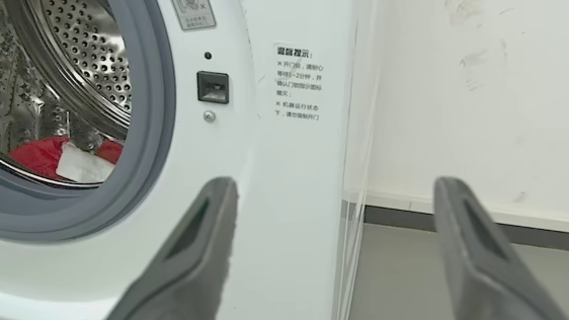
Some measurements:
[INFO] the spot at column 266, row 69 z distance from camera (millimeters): 325
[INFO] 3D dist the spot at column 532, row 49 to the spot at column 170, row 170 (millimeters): 688
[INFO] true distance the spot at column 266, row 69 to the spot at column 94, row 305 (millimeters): 303
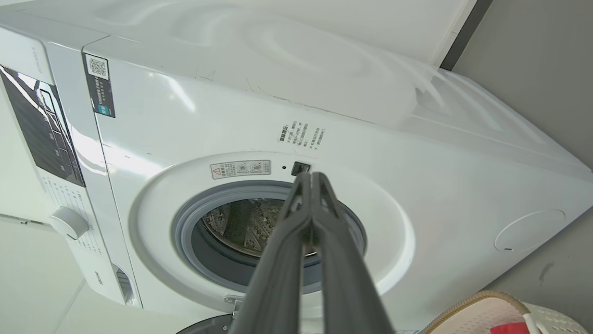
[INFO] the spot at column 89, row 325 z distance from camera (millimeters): 1011
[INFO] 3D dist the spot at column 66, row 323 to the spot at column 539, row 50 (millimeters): 1741
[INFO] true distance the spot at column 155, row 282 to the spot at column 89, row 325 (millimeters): 816
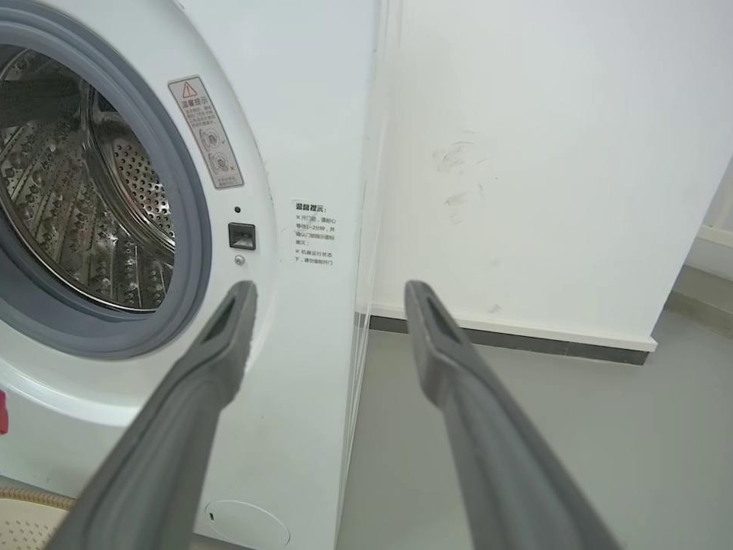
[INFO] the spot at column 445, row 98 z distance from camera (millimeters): 761
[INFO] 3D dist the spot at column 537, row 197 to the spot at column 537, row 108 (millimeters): 178
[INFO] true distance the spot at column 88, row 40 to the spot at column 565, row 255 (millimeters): 907
